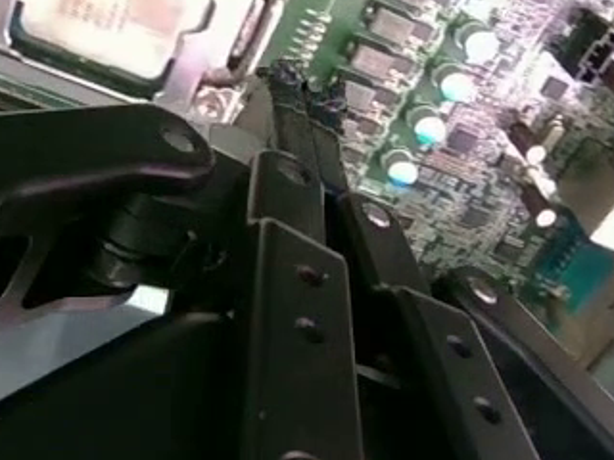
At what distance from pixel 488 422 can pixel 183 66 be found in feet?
0.444

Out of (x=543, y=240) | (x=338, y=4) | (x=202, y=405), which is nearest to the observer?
(x=202, y=405)

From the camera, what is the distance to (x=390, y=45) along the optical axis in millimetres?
200

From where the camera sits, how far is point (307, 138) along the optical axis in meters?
0.139

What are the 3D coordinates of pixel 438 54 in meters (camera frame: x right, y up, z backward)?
(0.035, 0.047, -0.204)

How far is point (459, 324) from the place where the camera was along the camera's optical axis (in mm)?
102

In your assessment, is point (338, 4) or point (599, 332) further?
point (599, 332)

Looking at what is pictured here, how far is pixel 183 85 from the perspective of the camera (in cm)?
19.7

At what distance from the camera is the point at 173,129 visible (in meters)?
0.112

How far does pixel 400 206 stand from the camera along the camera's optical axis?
0.230 meters

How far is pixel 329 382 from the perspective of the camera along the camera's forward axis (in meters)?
0.077

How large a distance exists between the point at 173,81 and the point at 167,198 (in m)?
0.097

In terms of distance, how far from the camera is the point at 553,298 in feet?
0.817

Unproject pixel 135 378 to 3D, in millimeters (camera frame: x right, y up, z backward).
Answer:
(-17, -15, -75)

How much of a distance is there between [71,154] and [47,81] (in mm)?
114

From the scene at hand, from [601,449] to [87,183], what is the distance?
7.2 centimetres

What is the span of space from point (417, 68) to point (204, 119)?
2.32 inches

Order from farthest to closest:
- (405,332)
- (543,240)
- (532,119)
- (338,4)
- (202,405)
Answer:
1. (543,240)
2. (532,119)
3. (338,4)
4. (405,332)
5. (202,405)

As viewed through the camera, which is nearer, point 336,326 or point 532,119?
point 336,326

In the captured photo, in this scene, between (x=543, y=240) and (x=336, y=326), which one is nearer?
(x=336, y=326)

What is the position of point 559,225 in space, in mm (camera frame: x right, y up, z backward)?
(75, 2, -237)

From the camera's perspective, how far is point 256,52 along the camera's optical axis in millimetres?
192

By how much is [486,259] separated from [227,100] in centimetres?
9.7
